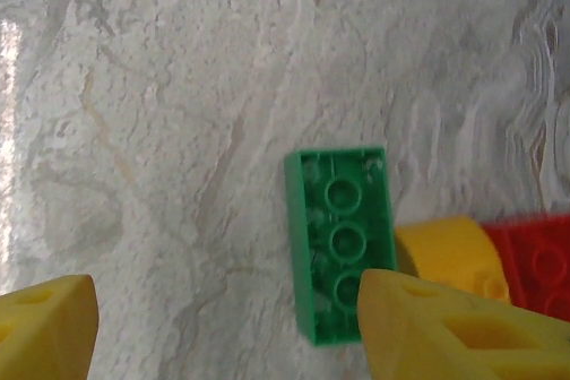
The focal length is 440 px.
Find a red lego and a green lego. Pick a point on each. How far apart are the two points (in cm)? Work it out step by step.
Red lego: at (541, 250), depth ≈ 15.5 cm
Green lego: at (337, 188), depth ≈ 15.4 cm
Offset in the image plane ≈ 7.6 cm
Depth offset = 15.5 − 15.4 = 0.1 cm
Distance = √(offset in the image plane² + depth offset²) = √(7.6² + 0.1²) = 7.6 cm
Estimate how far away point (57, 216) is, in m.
0.160
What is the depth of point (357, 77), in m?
0.181
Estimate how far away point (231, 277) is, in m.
0.164
